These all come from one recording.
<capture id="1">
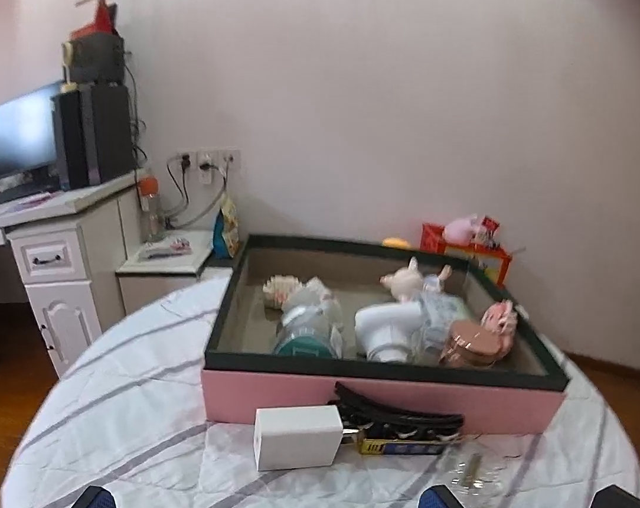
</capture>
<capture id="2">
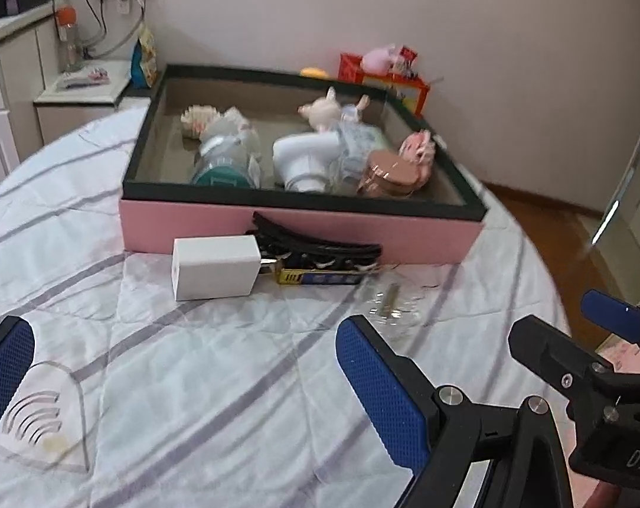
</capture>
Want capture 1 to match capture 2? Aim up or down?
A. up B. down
B
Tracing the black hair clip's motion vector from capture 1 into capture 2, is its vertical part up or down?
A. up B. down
A
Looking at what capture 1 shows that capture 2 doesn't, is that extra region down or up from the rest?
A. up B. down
A
